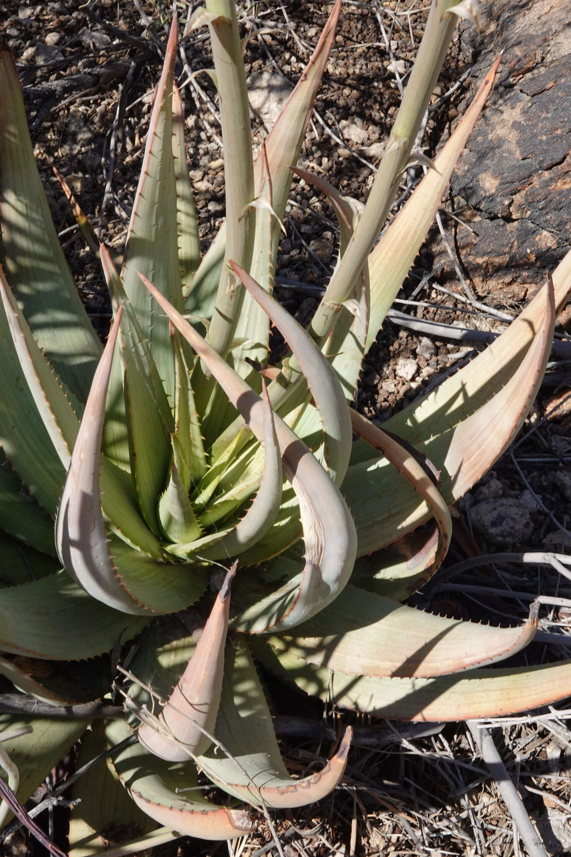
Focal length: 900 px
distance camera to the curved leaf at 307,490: 69cm
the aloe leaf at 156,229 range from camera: 94cm
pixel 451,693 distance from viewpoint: 86cm
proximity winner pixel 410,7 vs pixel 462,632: pixel 462,632
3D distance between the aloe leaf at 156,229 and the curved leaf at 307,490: 38cm
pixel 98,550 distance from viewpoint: 72cm
